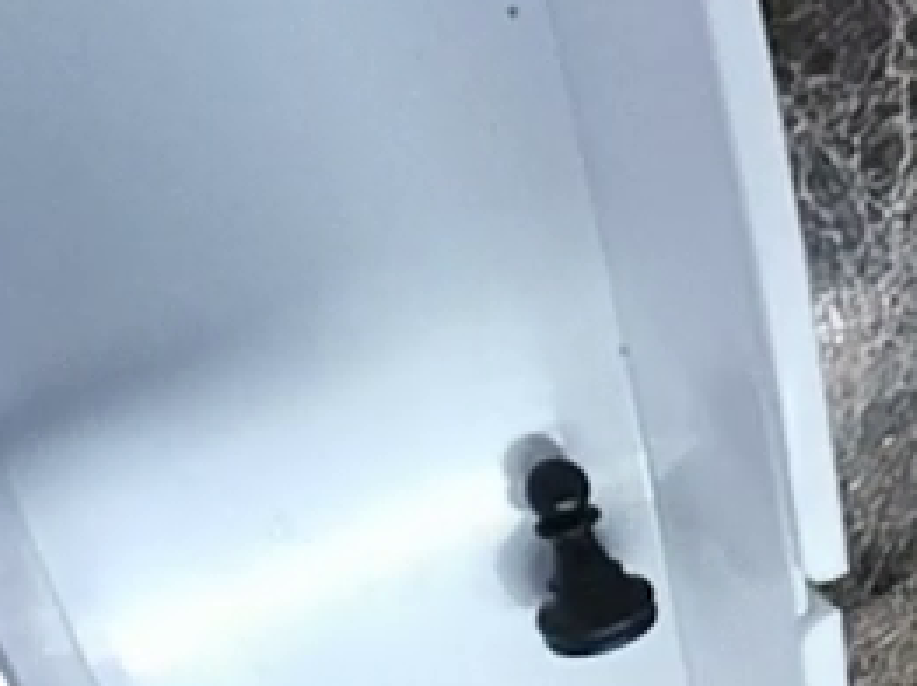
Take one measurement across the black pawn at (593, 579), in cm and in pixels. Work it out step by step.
True size ≈ 2.2 cm
Edges: (585, 477), (599, 652)
Size in the image = √((599 − 585)² + (652 − 477)²) = 176 px
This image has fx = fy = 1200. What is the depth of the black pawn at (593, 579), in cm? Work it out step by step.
Depth = focal length × true size / size in the image = 1200 × 2.2 / 176 = 15.0 cm
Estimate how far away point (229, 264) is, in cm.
13.5
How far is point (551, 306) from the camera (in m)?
0.15
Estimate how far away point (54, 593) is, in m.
0.14
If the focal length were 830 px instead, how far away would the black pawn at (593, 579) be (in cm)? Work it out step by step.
Depth = focal length × true size / size in the image = 830 × 2.2 / 176 = 10.4 cm
